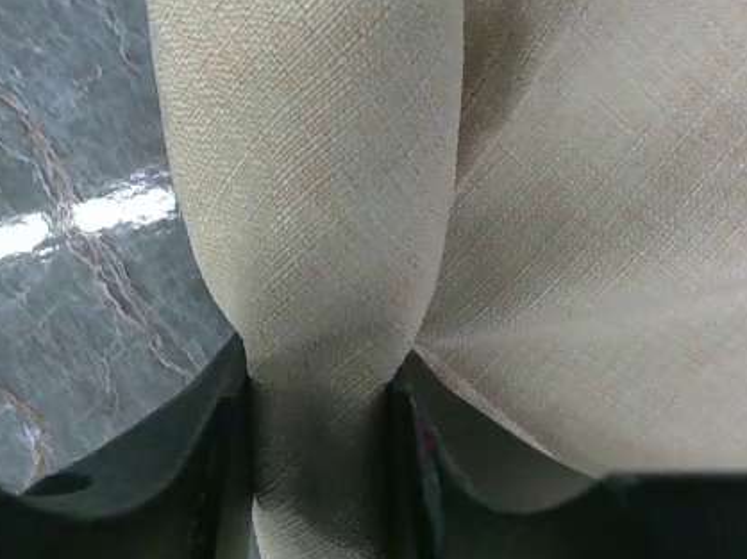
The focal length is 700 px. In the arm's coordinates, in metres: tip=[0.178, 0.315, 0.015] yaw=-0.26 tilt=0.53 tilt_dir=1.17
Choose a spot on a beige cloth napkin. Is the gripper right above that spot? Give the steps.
Beige cloth napkin: pixel (567, 143)
Going straight down, the gripper lands at: (318, 349)
Gap right in the picture ≈ 0.051 m
Gap up in the picture ≈ 0.042 m
Picture right, in the arm's axes = (cos(yaw), sin(yaw)) = (cos(-0.26), sin(-0.26)) = (0.966, -0.257)
Picture up, in the arm's axes = (-sin(yaw), cos(yaw)) = (0.257, 0.966)
Move = gap right × picture right + gap up × picture up = 0.051 × (0.966, -0.257) + 0.042 × (0.257, 0.966) = (0.060, 0.027) m
Goal = tip + move = (0.178, 0.315) + (0.060, 0.027) = (0.238, 0.342) m
Length of the move = √(0.060² + 0.027²) = 0.066 m
Lined up (within 0.02 m)? 0.066 ≥ 0.02, so no
